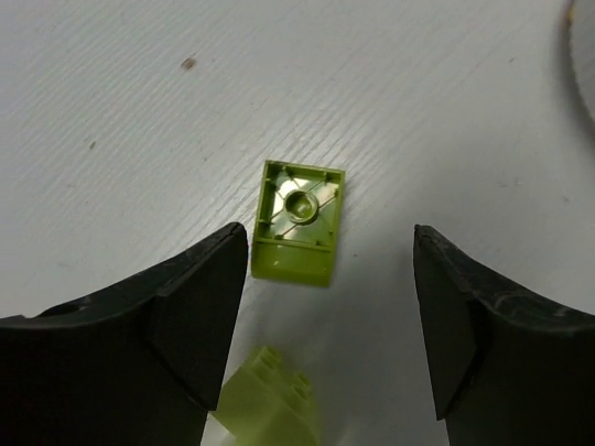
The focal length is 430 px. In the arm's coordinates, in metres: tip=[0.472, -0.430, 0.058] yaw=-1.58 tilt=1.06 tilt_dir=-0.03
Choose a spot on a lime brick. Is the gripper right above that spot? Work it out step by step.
Lime brick: pixel (298, 220)
Spot straight below the gripper: (328, 237)
Gap right in the picture ~ -0.012 m
Gap up in the picture ~ 0.007 m
Picture right, in the arm's axes = (cos(yaw), sin(yaw)) = (cos(-1.58), sin(-1.58)) = (-0.009, -1.000)
Picture up, in the arm's axes = (-sin(yaw), cos(yaw)) = (1.000, -0.009)
Move = gap right * picture right + gap up * picture up = -0.012 * (-0.009, -1.000) + 0.007 * (1.000, -0.009) = (0.007, 0.012) m
Target = tip + move = (0.472, -0.430) + (0.007, 0.012) = (0.479, -0.418) m
Distance to move = sqrt(0.007**2 + 0.012**2) = 0.014 m
Lined up (within 0.02 m)? 0.014 < 0.02, so yes
